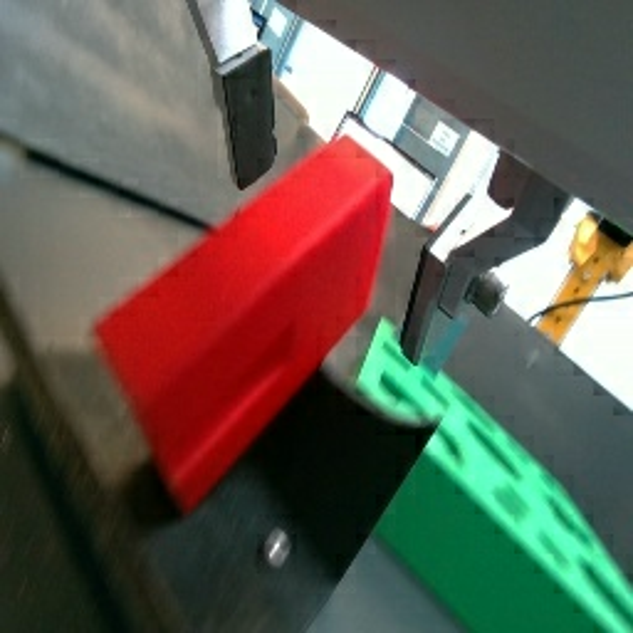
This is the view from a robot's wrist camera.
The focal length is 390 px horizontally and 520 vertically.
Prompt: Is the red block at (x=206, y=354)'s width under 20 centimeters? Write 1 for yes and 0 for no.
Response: 1

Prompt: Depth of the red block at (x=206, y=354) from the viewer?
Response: 9.8 centimeters

